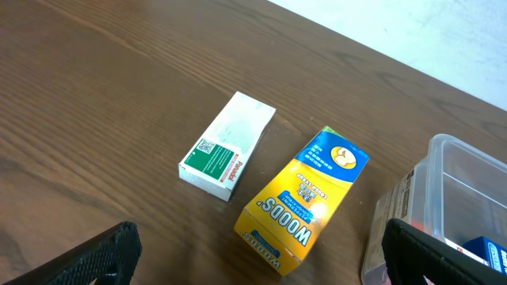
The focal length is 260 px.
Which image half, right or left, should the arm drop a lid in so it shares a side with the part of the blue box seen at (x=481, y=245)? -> Right
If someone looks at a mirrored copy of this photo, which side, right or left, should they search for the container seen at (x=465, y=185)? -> Left
